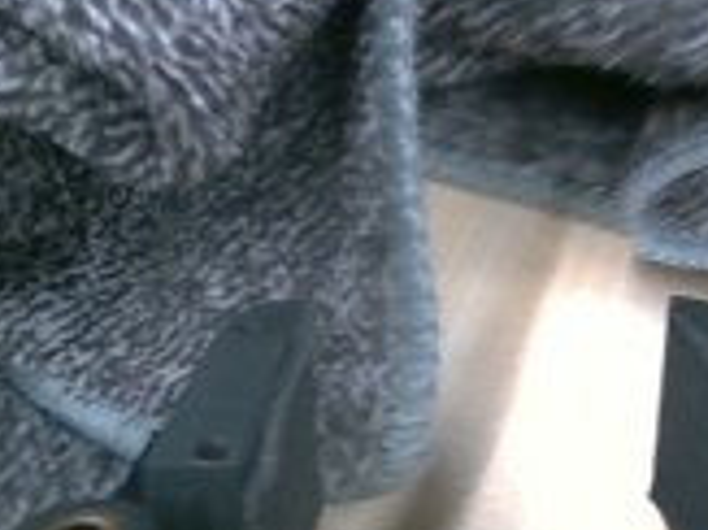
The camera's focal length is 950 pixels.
additional distance the point at 584,258 beyond the point at 692,358:
2.8 inches.
depth order the point at 323,301 vs the point at 106,141 - farther:
The point at 323,301.
the point at 410,349 compared to the point at 236,436, nearer:
The point at 236,436.
camera depth of the cloth @ 23,119:
3.6 inches.
estimated depth of the point at 45,123:
3.5 inches.
distance from the point at 236,436 to the cloth @ 23,119:
1.5 inches.
